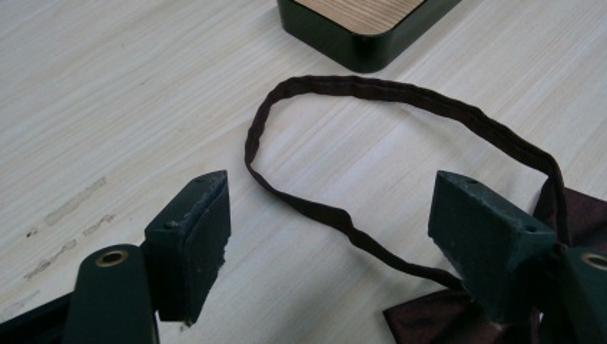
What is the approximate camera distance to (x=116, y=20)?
26.5 cm

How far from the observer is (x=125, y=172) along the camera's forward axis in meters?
0.189

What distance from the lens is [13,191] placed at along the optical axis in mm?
191

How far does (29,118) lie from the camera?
219mm

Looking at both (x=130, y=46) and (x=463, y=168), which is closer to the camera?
(x=463, y=168)

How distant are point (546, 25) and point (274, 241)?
0.240 meters

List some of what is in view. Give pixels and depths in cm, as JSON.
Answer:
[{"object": "bow", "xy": [431, 320], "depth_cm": 13.1}, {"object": "strap", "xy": [322, 211], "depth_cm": 16.0}]

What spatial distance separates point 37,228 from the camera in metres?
0.177

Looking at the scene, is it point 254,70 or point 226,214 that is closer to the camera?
point 226,214

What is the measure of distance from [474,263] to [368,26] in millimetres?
188

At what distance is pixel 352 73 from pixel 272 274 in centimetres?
13.9

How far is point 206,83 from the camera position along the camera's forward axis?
219 millimetres

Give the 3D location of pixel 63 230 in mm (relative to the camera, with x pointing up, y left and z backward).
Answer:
(-33, 136, -175)

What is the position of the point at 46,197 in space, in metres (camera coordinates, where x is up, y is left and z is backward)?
(-0.015, 0.156, -0.186)

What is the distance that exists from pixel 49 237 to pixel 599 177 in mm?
300

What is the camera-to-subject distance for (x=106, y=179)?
0.188 meters

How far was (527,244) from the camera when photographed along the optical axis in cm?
6.6

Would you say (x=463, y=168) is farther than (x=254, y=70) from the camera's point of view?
No
